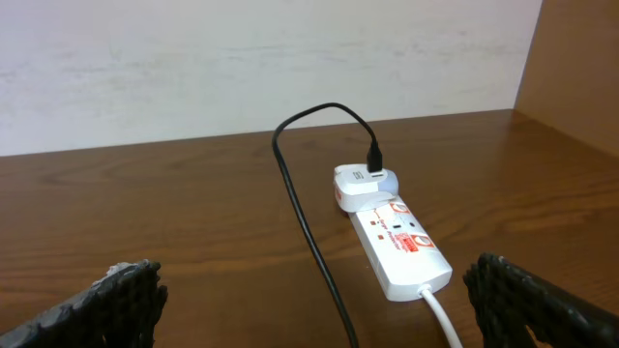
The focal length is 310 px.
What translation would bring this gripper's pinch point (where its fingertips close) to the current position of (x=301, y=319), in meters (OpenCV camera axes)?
(-0.004, 0.088, 0.167)

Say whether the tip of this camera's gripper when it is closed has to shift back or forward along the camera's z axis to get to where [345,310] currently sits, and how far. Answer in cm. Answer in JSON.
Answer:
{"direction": "forward", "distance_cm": 17.1}

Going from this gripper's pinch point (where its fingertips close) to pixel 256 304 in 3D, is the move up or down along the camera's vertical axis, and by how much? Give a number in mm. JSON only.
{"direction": "down", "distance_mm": 82}

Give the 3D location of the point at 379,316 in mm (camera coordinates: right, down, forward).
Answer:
(61, 121, 262)

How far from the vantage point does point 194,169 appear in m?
0.49

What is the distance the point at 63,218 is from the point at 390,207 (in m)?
0.41

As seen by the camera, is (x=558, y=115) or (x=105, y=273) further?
(x=558, y=115)

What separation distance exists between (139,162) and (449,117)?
58.6cm

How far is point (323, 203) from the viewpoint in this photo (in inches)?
15.67

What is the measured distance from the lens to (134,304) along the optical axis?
8.4 centimetres

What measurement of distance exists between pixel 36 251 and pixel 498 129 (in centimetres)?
72.2

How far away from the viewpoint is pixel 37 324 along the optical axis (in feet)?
0.20

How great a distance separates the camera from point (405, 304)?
26.9 centimetres

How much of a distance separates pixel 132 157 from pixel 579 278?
0.63 meters

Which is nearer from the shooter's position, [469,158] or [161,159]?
[469,158]

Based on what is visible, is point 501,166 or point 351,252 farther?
point 501,166

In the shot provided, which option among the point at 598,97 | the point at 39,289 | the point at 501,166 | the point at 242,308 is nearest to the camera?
the point at 242,308

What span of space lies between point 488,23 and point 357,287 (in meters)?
0.56

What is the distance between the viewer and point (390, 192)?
13.71 inches

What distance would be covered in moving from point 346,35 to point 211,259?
0.43 metres

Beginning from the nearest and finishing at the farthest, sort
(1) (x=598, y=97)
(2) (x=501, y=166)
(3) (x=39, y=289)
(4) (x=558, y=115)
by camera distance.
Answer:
(3) (x=39, y=289) → (2) (x=501, y=166) → (1) (x=598, y=97) → (4) (x=558, y=115)

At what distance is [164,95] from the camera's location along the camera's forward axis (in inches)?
21.75

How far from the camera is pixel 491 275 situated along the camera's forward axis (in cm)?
8.1

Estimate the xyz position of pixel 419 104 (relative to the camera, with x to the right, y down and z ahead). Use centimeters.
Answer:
(23.0, -13.8, 63.8)

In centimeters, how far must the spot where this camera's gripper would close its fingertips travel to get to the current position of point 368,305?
20.1

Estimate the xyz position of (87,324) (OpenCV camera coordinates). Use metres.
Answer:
(-0.048, 0.033, 0.068)

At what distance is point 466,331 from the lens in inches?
9.66
